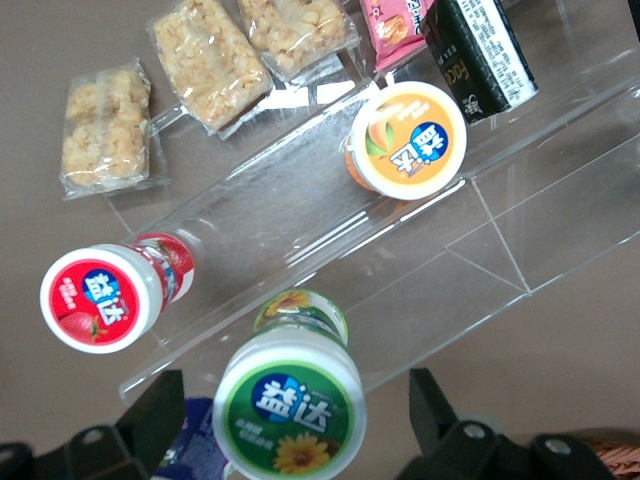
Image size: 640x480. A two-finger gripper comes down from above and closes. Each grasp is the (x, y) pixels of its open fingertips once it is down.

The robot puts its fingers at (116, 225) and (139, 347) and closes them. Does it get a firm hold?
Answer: Yes

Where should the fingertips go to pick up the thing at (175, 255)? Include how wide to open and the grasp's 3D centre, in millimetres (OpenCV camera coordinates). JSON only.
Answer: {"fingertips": [[91, 227], [159, 344]], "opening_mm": 77, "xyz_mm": [-114, 27, 220]}

